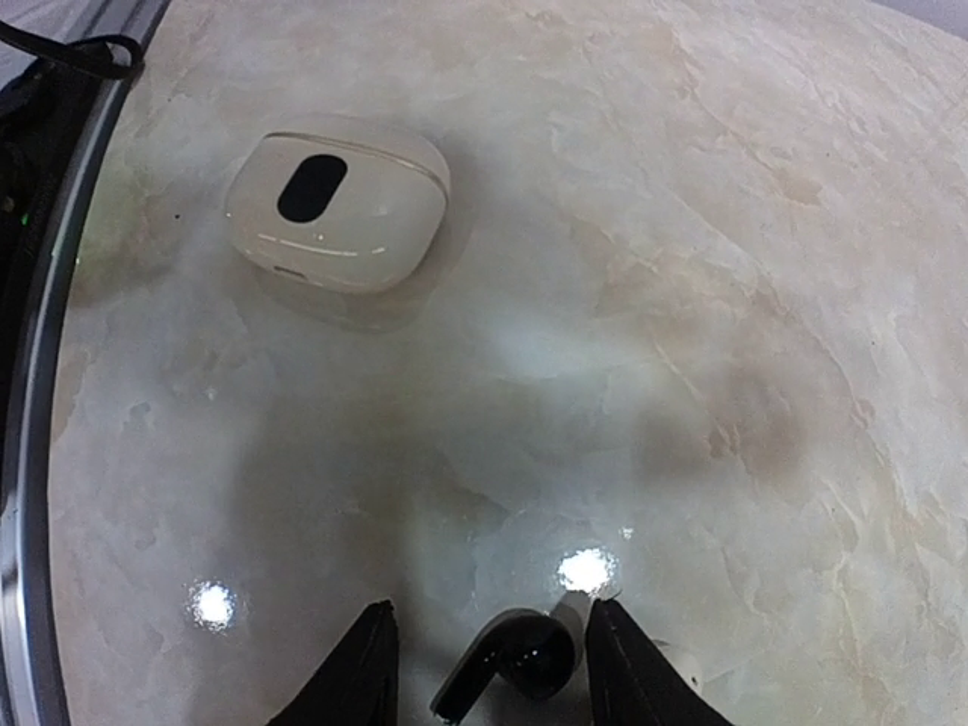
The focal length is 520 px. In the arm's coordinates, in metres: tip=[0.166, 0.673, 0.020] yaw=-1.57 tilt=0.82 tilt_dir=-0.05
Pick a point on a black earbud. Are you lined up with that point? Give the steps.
Black earbud: at (525, 646)
Where the gripper would land, going straight down: (492, 625)
Error right in the image ≈ 0.006 m
Error up in the image ≈ -0.004 m
Image right, in the arm's axes = (cos(yaw), sin(yaw)) = (cos(-1.57), sin(-1.57)) = (0.001, -1.000)
Image up, in the arm's axes = (-sin(yaw), cos(yaw)) = (1.000, 0.001)
Move = error right · image right + error up · image up = 0.006 · (0.001, -1.000) + (-0.004) · (1.000, 0.001) = (-0.004, -0.006) m
Goal = tip + move = (0.166, 0.673) + (-0.004, -0.006) = (0.162, 0.667) m
Length of the move = √((-0.004)² + (-0.006)²) = 0.007 m
Lined up (within 0.02 m)? 0.007 < 0.02, so yes
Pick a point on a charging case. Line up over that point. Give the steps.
Charging case: at (335, 207)
Where the gripper would land, going straight down: (492, 625)
Error right in the image ≈ -0.033 m
Error up in the image ≈ 0.084 m
Image right, in the arm's axes = (cos(yaw), sin(yaw)) = (cos(-1.57), sin(-1.57)) = (0.001, -1.000)
Image up, in the arm's axes = (-sin(yaw), cos(yaw)) = (1.000, 0.001)
Move = error right · image right + error up · image up = -0.033 · (0.001, -1.000) + 0.084 · (1.000, 0.001) = (0.084, 0.033) m
Goal = tip + move = (0.166, 0.673) + (0.084, 0.033) = (0.250, 0.706) m
Length of the move = √(0.084² + 0.033²) = 0.090 m
Already lined up (within 0.02 m)? 0.090 ≥ 0.02, so no
